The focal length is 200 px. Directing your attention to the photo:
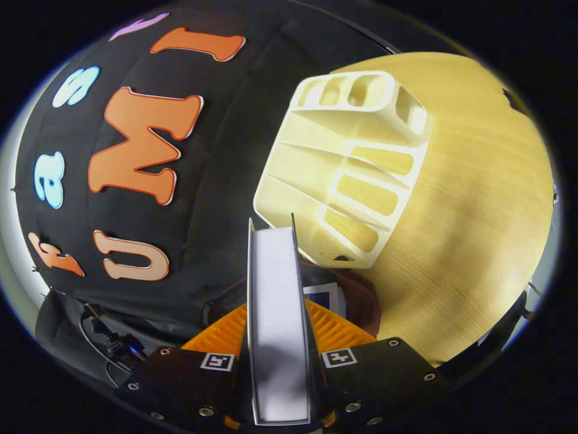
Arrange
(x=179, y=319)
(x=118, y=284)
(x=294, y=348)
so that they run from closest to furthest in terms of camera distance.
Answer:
(x=294, y=348) < (x=118, y=284) < (x=179, y=319)

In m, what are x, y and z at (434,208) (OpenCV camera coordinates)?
(0.229, -0.016, 0.239)

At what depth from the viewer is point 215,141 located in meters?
0.49

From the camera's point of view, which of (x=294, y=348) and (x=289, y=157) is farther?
(x=289, y=157)

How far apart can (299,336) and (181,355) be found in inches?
2.62

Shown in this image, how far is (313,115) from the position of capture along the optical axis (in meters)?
0.33

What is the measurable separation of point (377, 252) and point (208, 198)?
1.636 feet

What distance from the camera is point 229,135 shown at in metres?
0.50

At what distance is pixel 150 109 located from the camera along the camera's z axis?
1.123ft

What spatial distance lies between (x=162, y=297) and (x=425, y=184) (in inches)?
37.36

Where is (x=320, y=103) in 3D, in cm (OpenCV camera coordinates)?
(6.2, -23.3, 29.2)

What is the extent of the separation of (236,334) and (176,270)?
67.1 centimetres

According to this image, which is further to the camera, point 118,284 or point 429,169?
point 118,284

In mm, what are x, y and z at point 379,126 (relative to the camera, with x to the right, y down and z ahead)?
(150, -165, 259)

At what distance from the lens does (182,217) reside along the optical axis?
54.1cm

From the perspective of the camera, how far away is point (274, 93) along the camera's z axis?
50.8 centimetres

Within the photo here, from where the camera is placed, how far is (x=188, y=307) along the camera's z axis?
2.249 ft

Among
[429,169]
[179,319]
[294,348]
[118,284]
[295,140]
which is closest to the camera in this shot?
[294,348]

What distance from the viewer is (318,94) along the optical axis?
297 millimetres

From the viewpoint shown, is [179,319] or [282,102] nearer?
[282,102]

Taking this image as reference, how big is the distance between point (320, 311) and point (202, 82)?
62.8 cm

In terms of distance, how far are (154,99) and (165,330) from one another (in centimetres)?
106.0

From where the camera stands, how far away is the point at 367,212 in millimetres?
360
